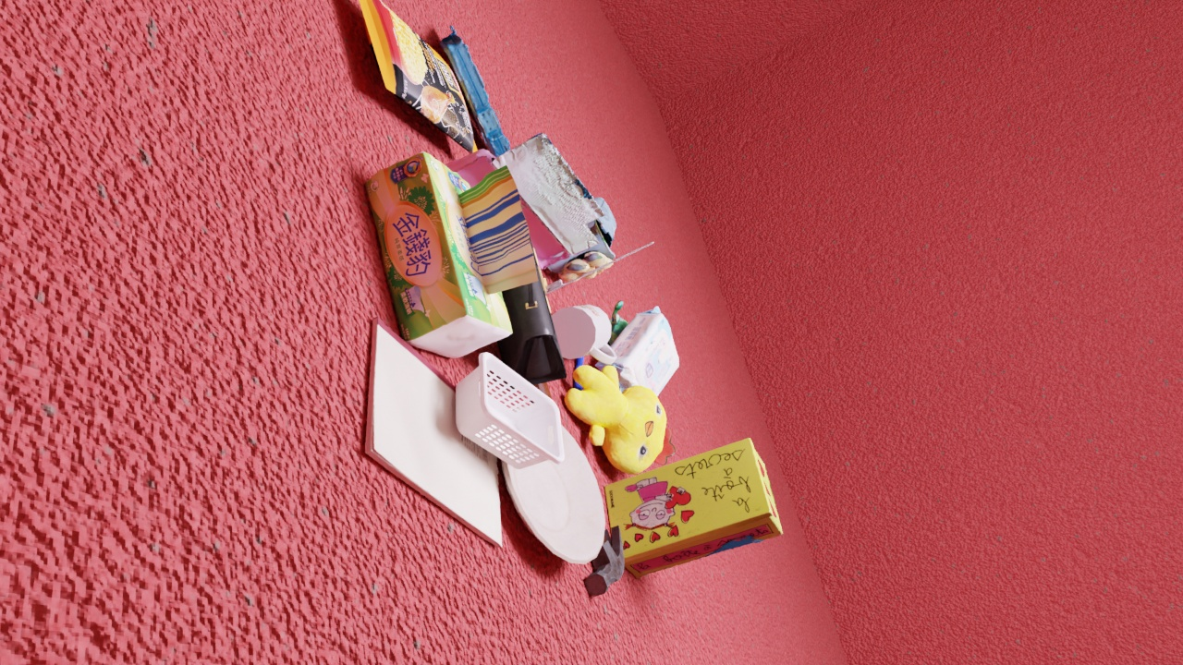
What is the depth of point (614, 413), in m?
1.19
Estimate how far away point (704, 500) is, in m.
1.12
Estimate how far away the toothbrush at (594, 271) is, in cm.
126.9
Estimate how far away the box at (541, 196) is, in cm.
110.9
